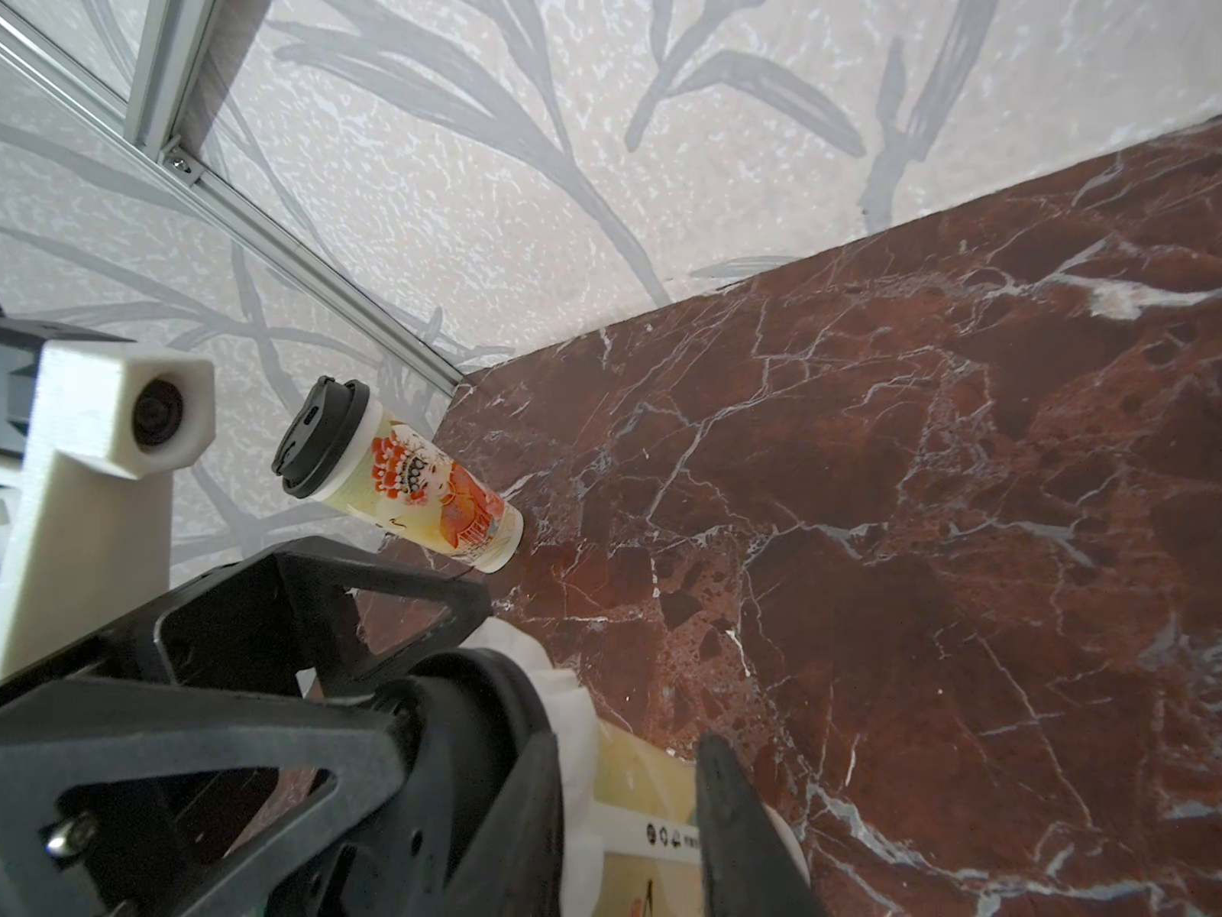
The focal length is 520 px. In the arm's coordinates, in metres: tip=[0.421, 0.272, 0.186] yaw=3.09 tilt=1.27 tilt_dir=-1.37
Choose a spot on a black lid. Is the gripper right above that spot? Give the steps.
Black lid: pixel (321, 431)
Going straight down, the gripper lands at: (907, 856)
Error right in the image ≈ -0.247 m
Error up in the image ≈ 0.214 m
Image right, in the arm's axes = (cos(yaw), sin(yaw)) = (cos(3.09), sin(3.09)) = (-0.999, 0.052)
Image up, in the arm's axes = (-sin(yaw), cos(yaw)) = (-0.052, -0.999)
Move = error right × image right + error up × image up = -0.247 × (-0.999, 0.052) + 0.214 × (-0.052, -0.999) = (0.236, -0.227) m
New position = tip + move = (0.421, 0.272) + (0.236, -0.227) = (0.657, 0.045) m
Length of the move = √(0.236² + (-0.227)²) = 0.327 m
Lined up (within 0.02 m)? 0.327 ≥ 0.02, so no
